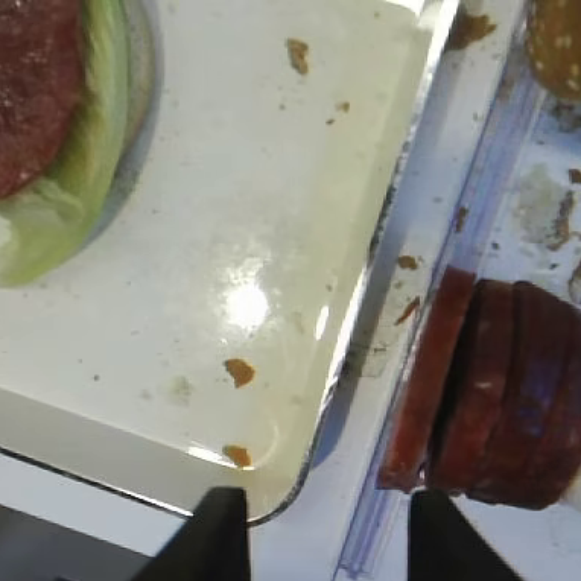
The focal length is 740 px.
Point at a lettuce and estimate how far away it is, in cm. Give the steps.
Pixel: (53, 216)
Edges: (11, 285), (127, 32)
Apparent size = sqrt((127 - 11)^2 + (285 - 32)^2) = 278 px
Real size ≈ 9.3 cm
Distance = focal length * real size / apparent size = 740 * 9.3 / 278 = 24.8 cm
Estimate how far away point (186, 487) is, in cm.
25.7
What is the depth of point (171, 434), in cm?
26.9
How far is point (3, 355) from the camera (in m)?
0.271
